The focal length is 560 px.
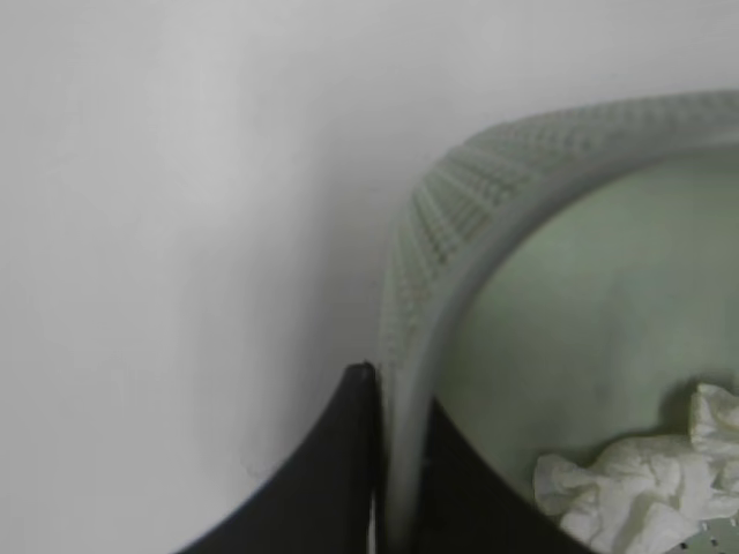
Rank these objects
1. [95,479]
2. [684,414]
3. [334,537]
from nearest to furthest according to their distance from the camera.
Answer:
[334,537], [684,414], [95,479]

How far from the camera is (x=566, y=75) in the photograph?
224 millimetres

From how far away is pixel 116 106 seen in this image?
0.217 meters

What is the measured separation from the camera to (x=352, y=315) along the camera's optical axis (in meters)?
0.242

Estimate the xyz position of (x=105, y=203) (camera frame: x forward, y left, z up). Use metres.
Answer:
(0.225, 0.106, 0.023)

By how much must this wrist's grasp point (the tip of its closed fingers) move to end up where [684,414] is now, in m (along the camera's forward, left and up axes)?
(0.071, -0.102, -0.019)

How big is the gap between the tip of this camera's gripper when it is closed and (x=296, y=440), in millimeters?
146

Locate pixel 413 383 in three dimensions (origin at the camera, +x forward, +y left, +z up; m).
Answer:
(0.106, -0.008, -0.023)

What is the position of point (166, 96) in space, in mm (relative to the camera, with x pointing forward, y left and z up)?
(218, 79, 63)

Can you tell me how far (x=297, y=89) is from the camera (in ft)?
0.721

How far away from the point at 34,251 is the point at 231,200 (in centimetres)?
8.1

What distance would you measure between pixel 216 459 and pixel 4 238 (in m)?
0.127

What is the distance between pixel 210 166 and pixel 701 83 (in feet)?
0.647

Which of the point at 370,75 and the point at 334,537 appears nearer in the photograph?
the point at 334,537

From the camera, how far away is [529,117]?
226mm

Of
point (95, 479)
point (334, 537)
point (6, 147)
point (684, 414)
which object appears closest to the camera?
point (334, 537)

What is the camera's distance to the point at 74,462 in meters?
0.250

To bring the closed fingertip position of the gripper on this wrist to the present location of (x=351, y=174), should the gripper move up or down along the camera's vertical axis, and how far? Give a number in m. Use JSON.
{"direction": "up", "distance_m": 0.067}

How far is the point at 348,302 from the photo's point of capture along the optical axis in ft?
0.788

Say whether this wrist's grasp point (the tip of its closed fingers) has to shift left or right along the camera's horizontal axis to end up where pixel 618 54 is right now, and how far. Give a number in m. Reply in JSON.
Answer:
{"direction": "right", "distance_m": 0.094}

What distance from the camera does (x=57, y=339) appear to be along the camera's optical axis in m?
0.237

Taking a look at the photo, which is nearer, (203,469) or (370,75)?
(370,75)

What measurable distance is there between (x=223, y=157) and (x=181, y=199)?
0.024 metres

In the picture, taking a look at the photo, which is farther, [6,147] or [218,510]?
[218,510]

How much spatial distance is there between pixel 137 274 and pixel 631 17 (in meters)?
0.219

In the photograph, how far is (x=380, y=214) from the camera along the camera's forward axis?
0.232 m

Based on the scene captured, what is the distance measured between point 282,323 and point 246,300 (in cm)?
1.8
